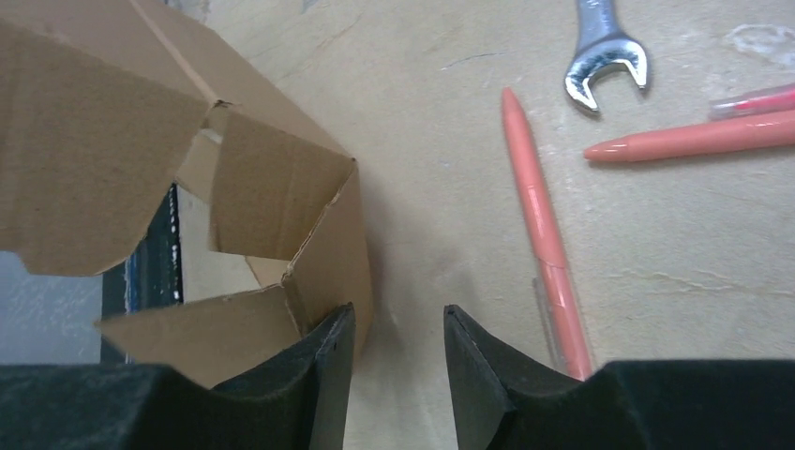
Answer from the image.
Please check if the fingers are aligned to the paper box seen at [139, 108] within 2 inches. Answer: no
what depth is the paper box at Answer: 3.7 inches
In which direction and by how much should the end effector translate sideways to align with the wrench? Answer: 3.6 inches to the right
How far forward until the jaws are level with the wrench? Answer: 3.7 inches
